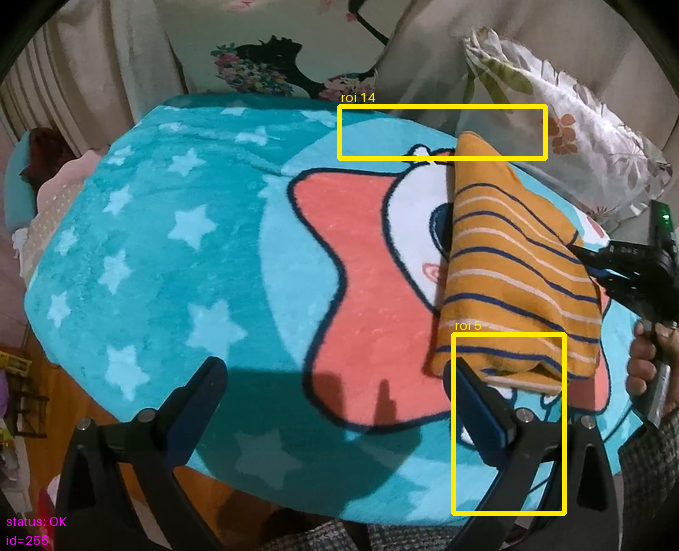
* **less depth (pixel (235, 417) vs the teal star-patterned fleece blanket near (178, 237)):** pixel (235, 417)
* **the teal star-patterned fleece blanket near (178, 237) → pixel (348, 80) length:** 31.4 centimetres
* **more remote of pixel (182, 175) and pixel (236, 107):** pixel (236, 107)
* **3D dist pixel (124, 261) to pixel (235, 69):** 30.7 centimetres
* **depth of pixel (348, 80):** 29.7 centimetres
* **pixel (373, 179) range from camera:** 27.9 centimetres
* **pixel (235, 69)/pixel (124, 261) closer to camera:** pixel (124, 261)
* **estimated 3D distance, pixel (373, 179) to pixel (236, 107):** 26.3 centimetres
